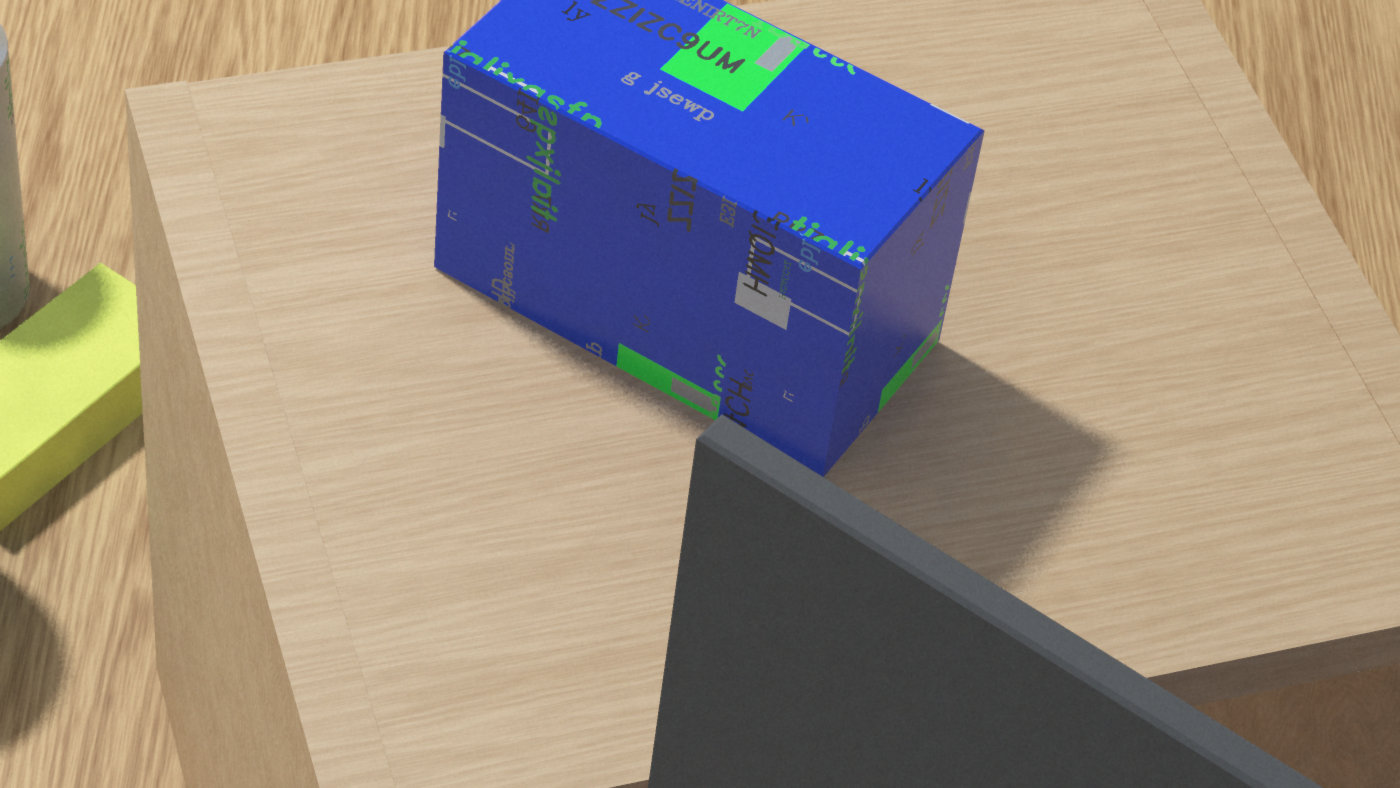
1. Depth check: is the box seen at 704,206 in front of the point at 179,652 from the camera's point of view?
Yes.
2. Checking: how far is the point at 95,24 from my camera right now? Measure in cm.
Estimated at 136.4 cm.
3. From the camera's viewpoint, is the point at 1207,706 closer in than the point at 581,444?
No.
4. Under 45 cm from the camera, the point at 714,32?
No.
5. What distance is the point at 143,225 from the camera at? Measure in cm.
It's roughly 95.3 cm from the lens.
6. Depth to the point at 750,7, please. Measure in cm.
Close to 98.9 cm.
